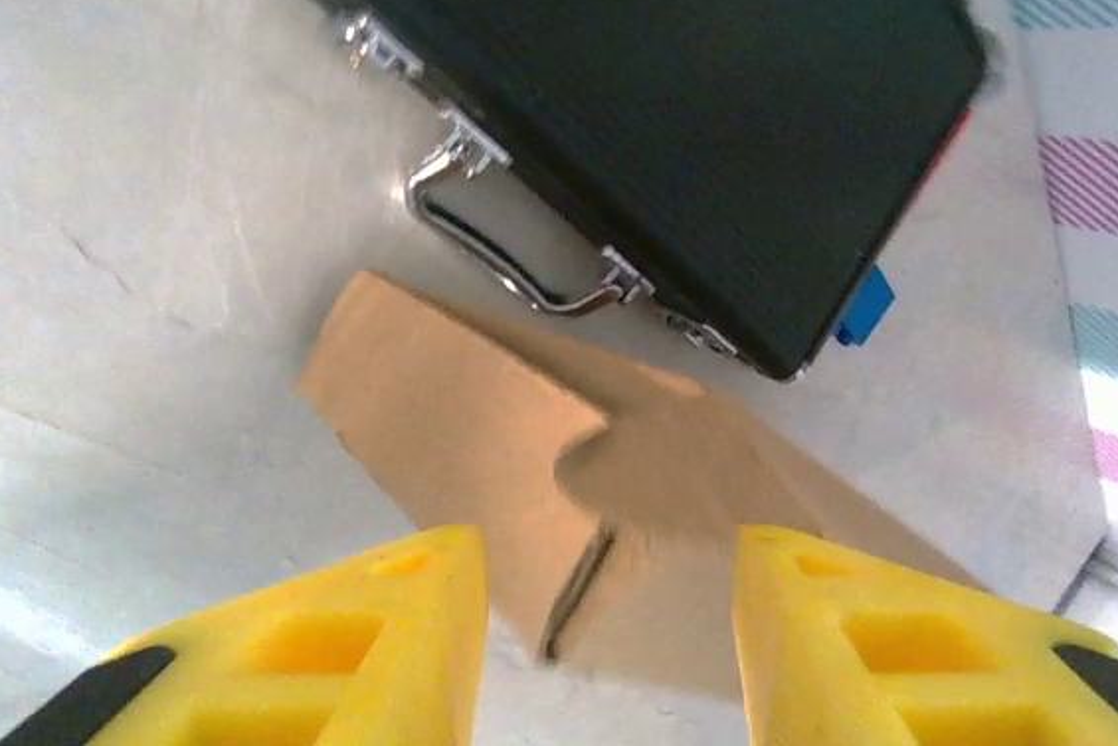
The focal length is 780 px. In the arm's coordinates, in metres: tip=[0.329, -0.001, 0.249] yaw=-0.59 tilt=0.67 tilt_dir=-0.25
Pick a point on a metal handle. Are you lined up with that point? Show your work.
Metal handle: at (477, 246)
Where the gripper would land if it went straight down: (214, 249)
Error right in the picture ≈ 0.097 m
Error up in the picture ≈ -0.010 m
Picture right, in the arm's axes = (cos(yaw), sin(yaw)) = (cos(-0.59), sin(-0.59)) = (0.831, -0.556)
Picture up, in the arm's axes = (-sin(yaw), cos(yaw)) = (0.556, 0.831)
Move = error right × picture right + error up × picture up = 0.097 × (0.831, -0.556) + (-0.010) × (0.556, 0.831) = (0.075, -0.062) m
Goal = tip + move = (0.329, -0.001) + (0.075, -0.062) = (0.404, -0.063) m
Length of the move = √(0.075² + (-0.062)²) = 0.097 m
Lined up (within 0.02 m)? 0.097 ≥ 0.02, so no
